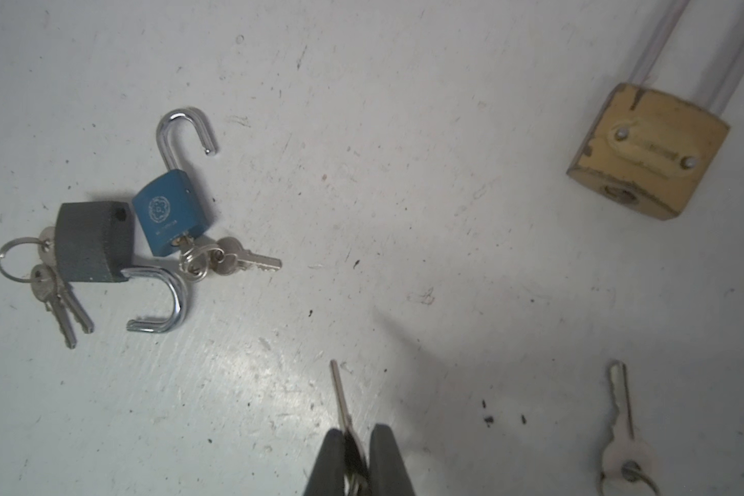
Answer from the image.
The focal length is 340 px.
Input: Which would survive longer if the image were gradually cropped from the right: the silver key at (45,251) or the brass padlock at (653,142)?
Output: the silver key
Input: Would shoving the brass padlock at (653,142) leftward bring it closer to the middle of the picture?
Output: yes
Input: First claim: the small blue padlock at (168,208) is nearer the camera than the brass padlock at (653,142). Second claim: the brass padlock at (653,142) is nearer the camera than the small blue padlock at (168,208). Which is true, the second claim or the first claim?
Output: the second claim
Input: Is it true or false that the silver key at (45,251) lies on the side of the small blue padlock at (168,208) opposite the left?
Output: false
Input: A list sorted from nearest to farthest from the camera puts the small blue padlock at (168,208) before the brass padlock at (653,142). Is that order wrong or correct?
Output: wrong
Input: Suppose the image is cut in two down the middle and only the right piece is saved. Is the small blue padlock at (168,208) in the saved piece?
Output: no
